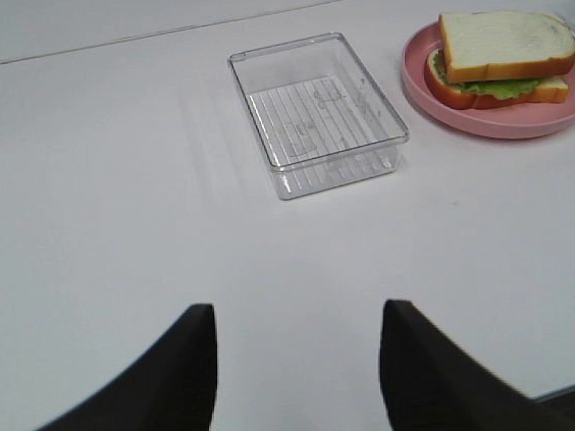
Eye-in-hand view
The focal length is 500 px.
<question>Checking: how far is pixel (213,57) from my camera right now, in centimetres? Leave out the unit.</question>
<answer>64</answer>
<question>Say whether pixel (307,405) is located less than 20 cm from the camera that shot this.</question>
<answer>No</answer>
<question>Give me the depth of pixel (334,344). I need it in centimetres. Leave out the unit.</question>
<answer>38</answer>
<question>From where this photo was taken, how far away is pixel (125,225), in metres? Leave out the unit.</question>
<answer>0.47</answer>
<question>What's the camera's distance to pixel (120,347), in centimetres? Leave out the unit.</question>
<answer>39</answer>
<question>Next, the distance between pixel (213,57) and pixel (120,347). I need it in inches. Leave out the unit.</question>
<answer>15</answer>
